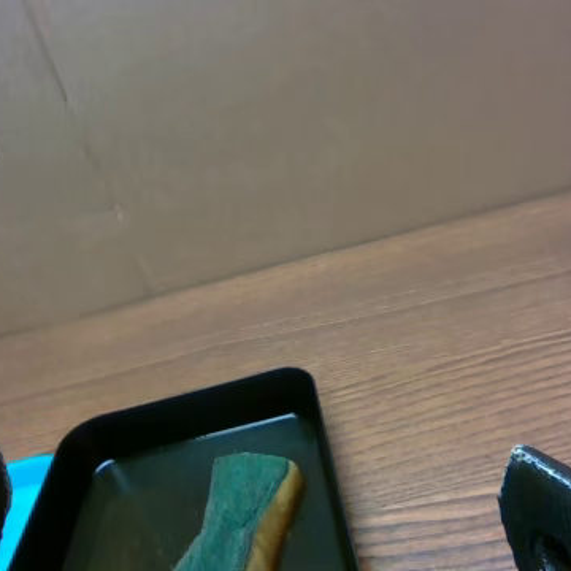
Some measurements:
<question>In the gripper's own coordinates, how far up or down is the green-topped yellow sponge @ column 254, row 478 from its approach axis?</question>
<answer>down 156 millimeters</answer>
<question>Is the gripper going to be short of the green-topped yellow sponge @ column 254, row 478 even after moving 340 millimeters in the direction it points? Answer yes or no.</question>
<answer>no</answer>
